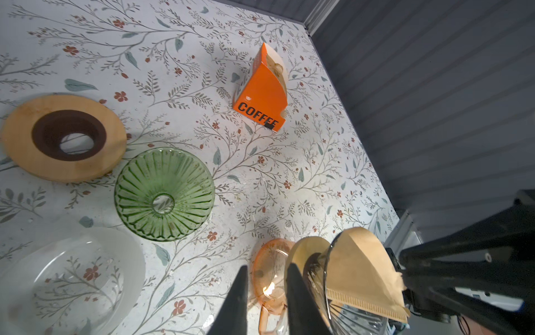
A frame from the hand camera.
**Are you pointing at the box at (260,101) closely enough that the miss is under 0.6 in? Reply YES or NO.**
NO.

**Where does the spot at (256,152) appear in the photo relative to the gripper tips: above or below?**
Above.

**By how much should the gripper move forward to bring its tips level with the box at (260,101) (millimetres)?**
About 313 mm.

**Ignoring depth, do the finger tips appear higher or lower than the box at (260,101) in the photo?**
Lower.

